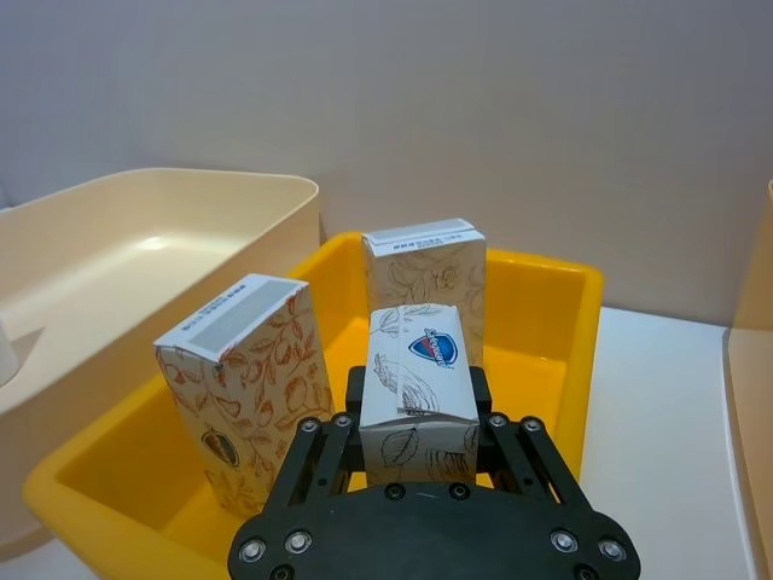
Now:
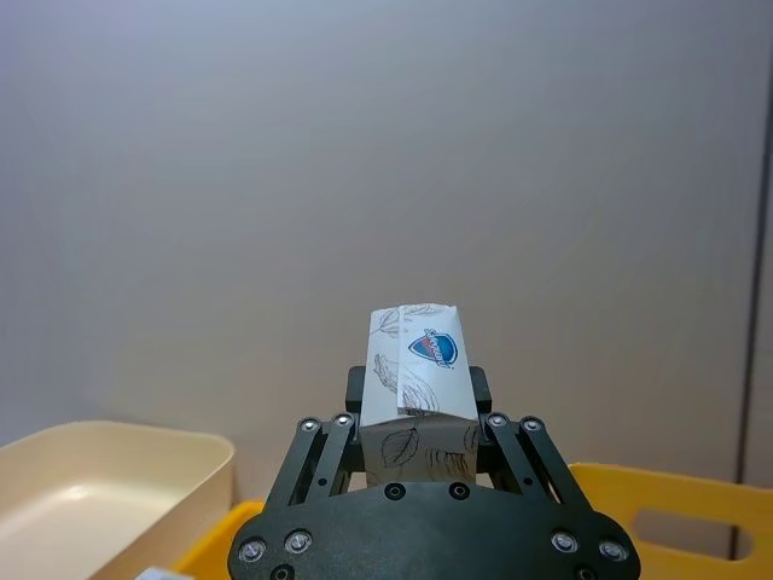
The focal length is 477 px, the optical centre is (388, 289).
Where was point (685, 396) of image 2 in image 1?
out of view
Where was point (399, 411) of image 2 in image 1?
moved
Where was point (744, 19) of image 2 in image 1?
out of view
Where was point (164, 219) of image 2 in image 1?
out of view
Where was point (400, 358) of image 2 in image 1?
moved
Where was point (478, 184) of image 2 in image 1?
out of view
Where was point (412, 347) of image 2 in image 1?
moved
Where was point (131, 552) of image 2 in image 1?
[220, 276]
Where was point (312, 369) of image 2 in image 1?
[411, 74]
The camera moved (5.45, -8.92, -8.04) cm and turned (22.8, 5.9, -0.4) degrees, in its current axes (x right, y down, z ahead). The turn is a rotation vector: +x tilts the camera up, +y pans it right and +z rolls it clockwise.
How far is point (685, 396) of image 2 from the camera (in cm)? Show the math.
Same point in image 1: out of view, so can't triangulate
Depth ≈ 36.7 cm
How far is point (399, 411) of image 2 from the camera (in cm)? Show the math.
Same point in image 1: it moved, so can't triangulate
Depth ≈ 14.2 cm
